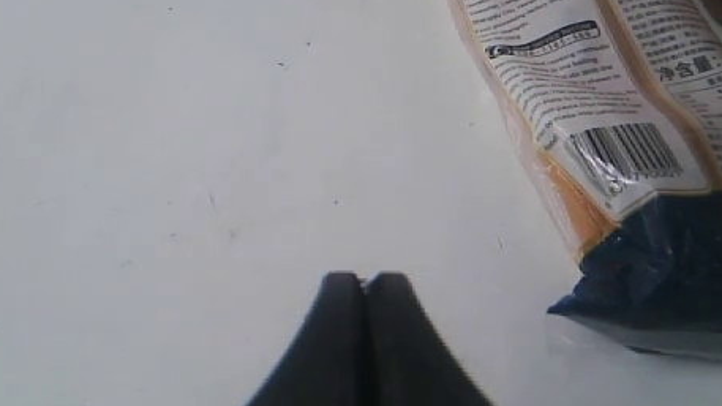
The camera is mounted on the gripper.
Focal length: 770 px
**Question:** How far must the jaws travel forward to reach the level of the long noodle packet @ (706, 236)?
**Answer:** Roughly 0.085 m ahead of the tips.

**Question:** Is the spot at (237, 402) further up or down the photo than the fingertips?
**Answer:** The spot at (237, 402) is further down in the photo.

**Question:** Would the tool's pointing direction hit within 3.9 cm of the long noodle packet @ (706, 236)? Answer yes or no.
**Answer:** No

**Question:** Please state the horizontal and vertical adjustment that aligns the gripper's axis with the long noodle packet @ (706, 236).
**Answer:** You'd move 0.093 m right and 0.030 m down.

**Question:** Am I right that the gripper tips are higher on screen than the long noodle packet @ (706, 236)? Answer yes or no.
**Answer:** No.

